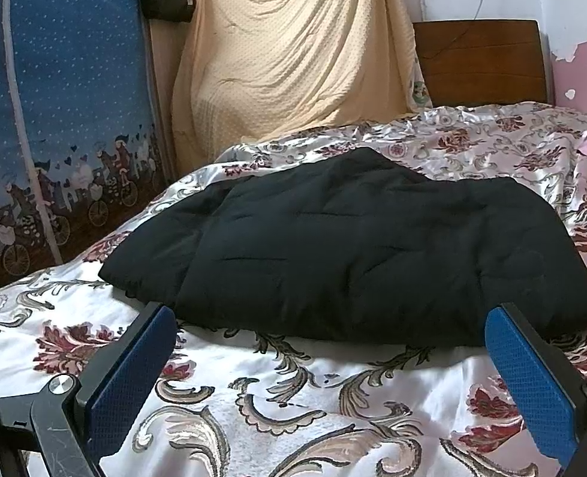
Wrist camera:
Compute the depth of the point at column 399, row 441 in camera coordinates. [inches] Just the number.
6
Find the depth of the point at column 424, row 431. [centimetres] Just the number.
22
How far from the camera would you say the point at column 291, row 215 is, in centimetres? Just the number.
38
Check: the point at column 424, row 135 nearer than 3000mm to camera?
Yes.
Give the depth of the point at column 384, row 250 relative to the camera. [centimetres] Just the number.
31
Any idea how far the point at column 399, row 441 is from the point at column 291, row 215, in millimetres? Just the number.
260
